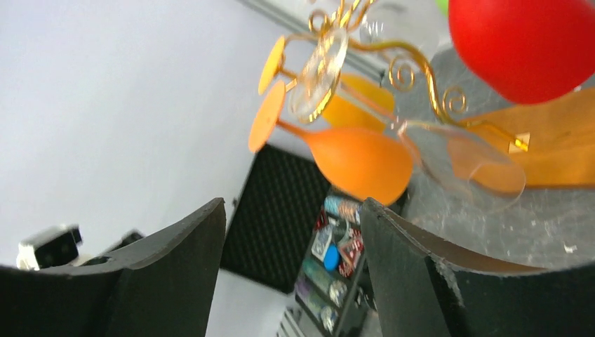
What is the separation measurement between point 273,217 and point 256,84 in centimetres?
34.4

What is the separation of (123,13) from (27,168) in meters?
0.392

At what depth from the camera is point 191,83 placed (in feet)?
2.397

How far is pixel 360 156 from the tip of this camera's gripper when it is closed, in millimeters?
188

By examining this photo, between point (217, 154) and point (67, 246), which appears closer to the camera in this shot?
point (67, 246)

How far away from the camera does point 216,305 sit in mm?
780

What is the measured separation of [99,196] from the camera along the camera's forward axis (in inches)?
26.66

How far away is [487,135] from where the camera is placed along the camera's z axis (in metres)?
0.447

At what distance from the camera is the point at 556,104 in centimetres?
37.5

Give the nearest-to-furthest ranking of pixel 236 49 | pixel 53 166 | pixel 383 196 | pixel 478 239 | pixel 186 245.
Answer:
pixel 186 245 < pixel 383 196 < pixel 478 239 < pixel 53 166 < pixel 236 49

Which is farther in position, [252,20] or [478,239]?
[252,20]

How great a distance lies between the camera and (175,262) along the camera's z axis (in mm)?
85

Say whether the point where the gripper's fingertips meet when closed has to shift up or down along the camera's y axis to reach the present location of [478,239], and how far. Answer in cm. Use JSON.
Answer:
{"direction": "down", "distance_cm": 8.2}

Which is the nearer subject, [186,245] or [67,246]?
[186,245]

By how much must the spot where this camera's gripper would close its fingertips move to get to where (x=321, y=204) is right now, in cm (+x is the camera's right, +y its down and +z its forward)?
(6.3, 7.0, 60.4)

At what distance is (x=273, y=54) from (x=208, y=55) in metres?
0.416

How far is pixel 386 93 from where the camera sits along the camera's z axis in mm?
399

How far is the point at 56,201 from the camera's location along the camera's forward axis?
64.9 cm

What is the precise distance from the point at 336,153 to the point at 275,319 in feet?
2.233

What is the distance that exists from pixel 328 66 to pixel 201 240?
0.513 feet

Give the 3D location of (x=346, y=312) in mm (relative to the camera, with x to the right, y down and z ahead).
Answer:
(92, 257, 543)

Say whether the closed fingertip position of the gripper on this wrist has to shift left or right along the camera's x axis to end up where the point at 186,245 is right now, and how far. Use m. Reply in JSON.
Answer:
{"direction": "left", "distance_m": 0.033}

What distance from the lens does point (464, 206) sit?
46.4 centimetres

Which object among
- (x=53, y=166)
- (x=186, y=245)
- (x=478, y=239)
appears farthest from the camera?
(x=53, y=166)

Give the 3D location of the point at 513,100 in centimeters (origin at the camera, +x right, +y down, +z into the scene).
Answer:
(17.0, -5.4, 23.5)

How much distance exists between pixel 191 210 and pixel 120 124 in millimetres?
255

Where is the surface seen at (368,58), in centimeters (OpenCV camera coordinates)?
(20.5, -31.3, 85.4)
